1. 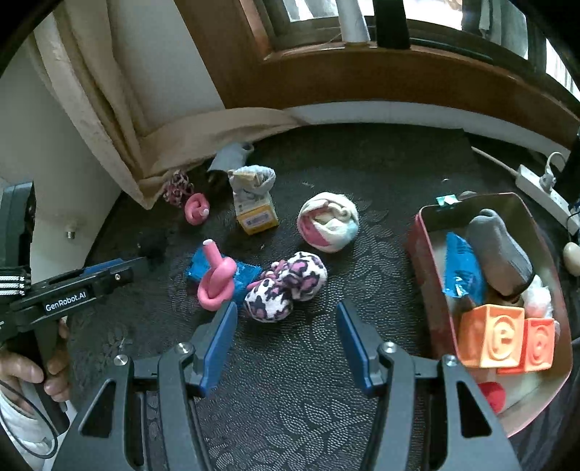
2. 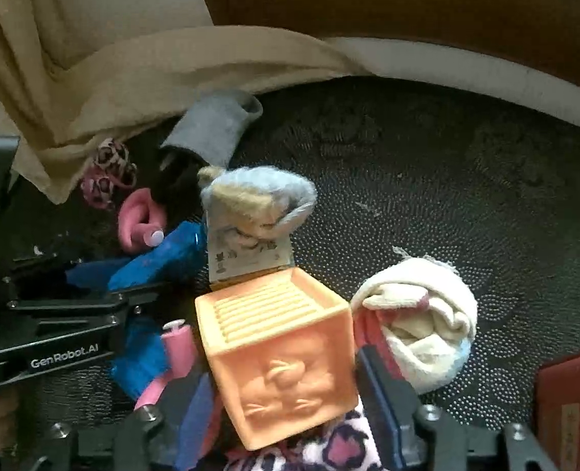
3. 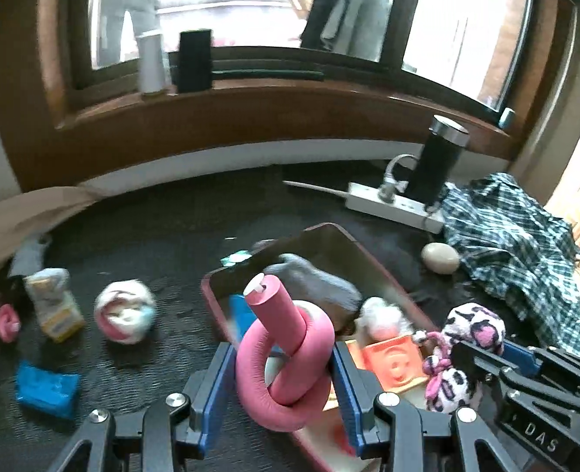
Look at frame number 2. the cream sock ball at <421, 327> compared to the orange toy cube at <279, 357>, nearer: The orange toy cube
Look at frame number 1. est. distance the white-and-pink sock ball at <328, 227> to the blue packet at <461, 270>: 6 inches
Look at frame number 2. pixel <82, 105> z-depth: 11 inches
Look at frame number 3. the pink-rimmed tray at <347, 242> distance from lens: 12 inches
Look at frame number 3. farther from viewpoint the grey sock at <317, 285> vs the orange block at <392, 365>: The grey sock
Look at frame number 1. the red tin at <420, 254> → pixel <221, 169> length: 12 inches
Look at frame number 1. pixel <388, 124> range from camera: 14 inches
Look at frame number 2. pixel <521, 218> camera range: 7 inches
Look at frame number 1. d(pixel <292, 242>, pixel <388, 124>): 12 inches
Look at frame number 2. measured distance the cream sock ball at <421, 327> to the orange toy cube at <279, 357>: 3 inches
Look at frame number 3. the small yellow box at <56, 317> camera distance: 8 inches
